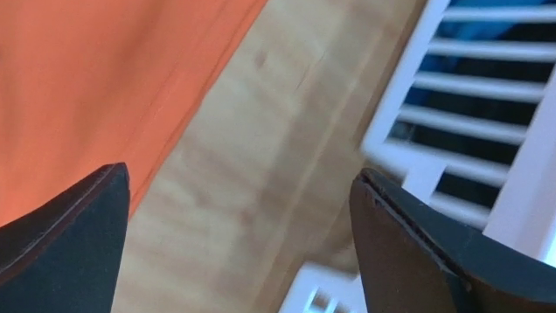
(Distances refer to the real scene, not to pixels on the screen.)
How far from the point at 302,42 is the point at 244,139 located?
0.062 meters

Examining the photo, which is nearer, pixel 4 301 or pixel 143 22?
pixel 4 301

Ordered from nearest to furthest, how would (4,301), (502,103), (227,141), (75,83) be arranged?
1. (4,301)
2. (75,83)
3. (502,103)
4. (227,141)

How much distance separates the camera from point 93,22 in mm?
240

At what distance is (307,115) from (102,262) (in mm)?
205

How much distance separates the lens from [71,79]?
0.788ft

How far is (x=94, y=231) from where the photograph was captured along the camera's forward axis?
0.383ft

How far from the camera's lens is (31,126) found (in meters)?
0.235

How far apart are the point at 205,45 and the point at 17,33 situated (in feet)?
0.287

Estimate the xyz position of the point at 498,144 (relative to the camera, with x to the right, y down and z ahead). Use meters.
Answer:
(0.096, -0.006, 0.254)

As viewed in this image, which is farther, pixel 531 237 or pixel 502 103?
pixel 502 103

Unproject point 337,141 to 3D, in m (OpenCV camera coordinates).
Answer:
(0.034, -0.009, 0.332)

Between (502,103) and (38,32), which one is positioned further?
(502,103)

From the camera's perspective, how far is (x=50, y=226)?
0.100 meters

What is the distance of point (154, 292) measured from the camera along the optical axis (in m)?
0.284

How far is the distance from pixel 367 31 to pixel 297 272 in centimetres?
14.3

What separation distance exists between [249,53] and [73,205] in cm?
18.8

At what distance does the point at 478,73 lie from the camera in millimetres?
281

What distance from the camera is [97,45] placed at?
243mm

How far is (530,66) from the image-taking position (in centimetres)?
25.9

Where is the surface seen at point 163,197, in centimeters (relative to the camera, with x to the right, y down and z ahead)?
(-5.7, 2.0, 27.7)

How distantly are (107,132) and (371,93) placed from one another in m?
0.161

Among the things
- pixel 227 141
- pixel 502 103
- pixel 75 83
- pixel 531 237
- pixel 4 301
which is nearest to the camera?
pixel 4 301
